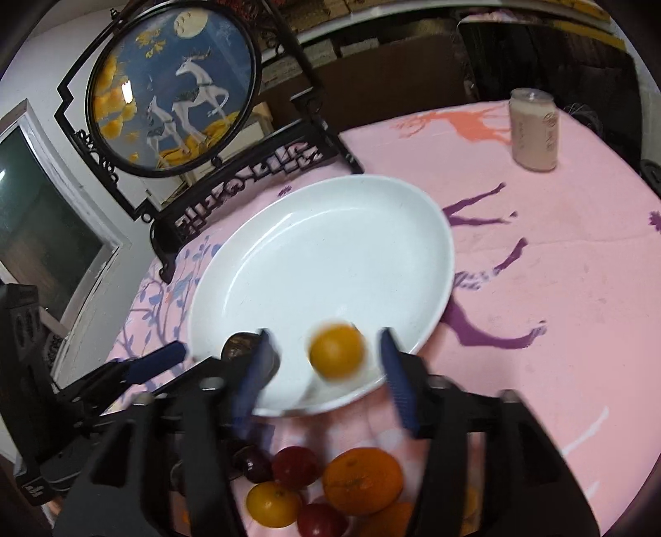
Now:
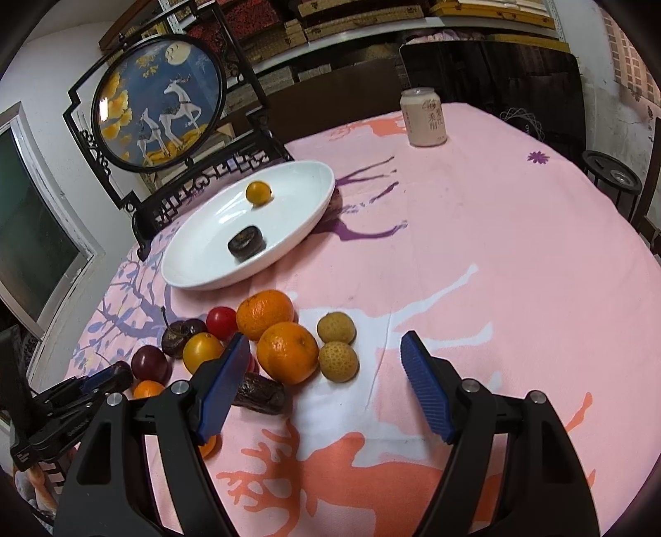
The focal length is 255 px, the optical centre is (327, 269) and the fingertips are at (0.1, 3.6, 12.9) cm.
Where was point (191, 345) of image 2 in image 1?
[256, 500]
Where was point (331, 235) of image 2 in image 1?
[445, 329]
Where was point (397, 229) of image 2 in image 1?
[534, 335]
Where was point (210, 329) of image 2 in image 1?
[278, 475]
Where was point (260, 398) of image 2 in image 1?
out of view
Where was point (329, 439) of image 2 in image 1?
out of view
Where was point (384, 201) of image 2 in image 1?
[513, 275]
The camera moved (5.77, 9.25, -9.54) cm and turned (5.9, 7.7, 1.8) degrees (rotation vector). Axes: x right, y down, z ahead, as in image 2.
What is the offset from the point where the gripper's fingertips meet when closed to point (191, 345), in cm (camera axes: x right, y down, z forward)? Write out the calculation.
Match in image 1: (256, 500)
Lens distortion: too large to triangulate
Estimated depth ~ 17.4 cm
Right of the camera ~ -10.7 cm
Down from the camera ~ 5.9 cm
Offset = (right, down, depth) - fingertips = (-10.7, 5.9, 17.4) - (0.1, 3.6, 12.9) = (-10.8, 2.3, 4.5) cm
Would the fingertips close on that exact spot? no
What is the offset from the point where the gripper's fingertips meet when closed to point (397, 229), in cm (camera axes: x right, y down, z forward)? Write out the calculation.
Match in image 1: (534, 335)
Lens distortion: too large to triangulate
Estimated depth ~ 23.2 cm
Right of the camera ~ 6.6 cm
Down from the camera ~ -3.8 cm
Offset = (right, down, depth) - fingertips = (6.6, -3.8, 23.2) - (0.1, 3.6, 12.9) = (6.5, -7.4, 10.3) cm
Would the fingertips close on that exact spot? no
